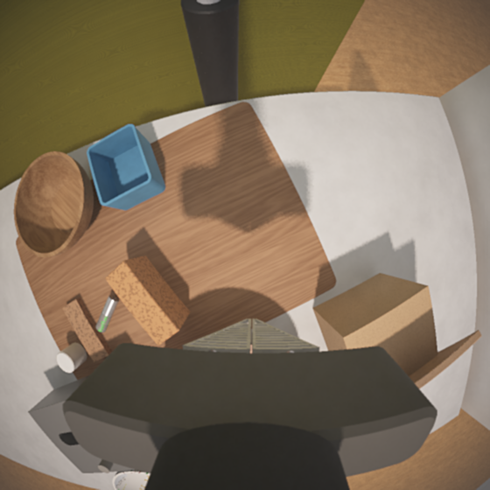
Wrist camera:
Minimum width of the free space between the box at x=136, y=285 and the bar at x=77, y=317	3.4 inches
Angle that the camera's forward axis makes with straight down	3°
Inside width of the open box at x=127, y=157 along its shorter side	2.2 inches
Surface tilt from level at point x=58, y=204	0°
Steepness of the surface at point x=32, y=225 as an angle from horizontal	67°
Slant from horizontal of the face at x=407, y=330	0°
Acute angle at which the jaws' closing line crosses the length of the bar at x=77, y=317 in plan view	61°
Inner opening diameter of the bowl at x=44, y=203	4.4 inches
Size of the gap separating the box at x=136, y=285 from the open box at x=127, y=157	2.3 inches
